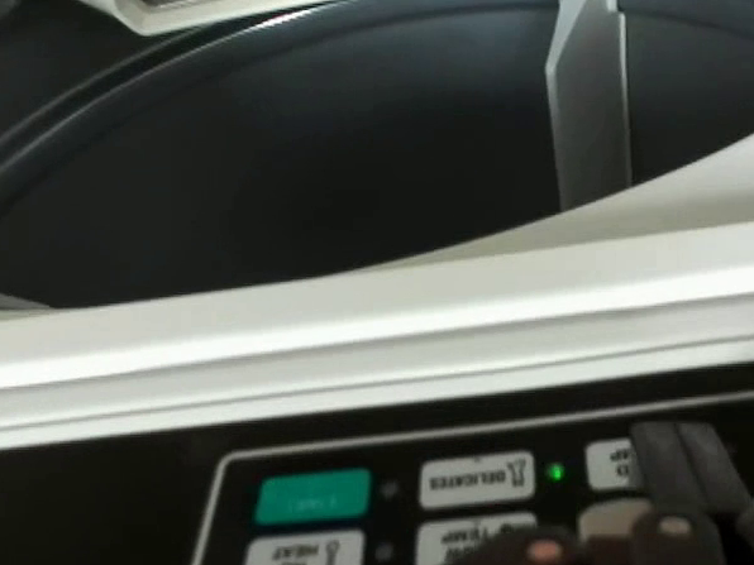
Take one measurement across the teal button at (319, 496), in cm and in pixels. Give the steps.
True size ~ 2.4 cm
Edges: (255, 504), (370, 491)
Apparent size = sqrt((370 - 255)**2 + (504 - 491)**2) = 116 px
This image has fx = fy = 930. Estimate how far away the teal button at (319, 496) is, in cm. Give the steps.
Depth = focal length * true size / apparent size = 930 * 2.4 / 116 = 19.2 cm
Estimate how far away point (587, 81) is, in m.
0.79
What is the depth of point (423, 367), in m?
0.22
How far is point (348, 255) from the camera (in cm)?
88.0
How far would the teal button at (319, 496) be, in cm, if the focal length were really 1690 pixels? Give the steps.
Depth = focal length * true size / apparent size = 1690 * 2.4 / 116 = 35.0 cm
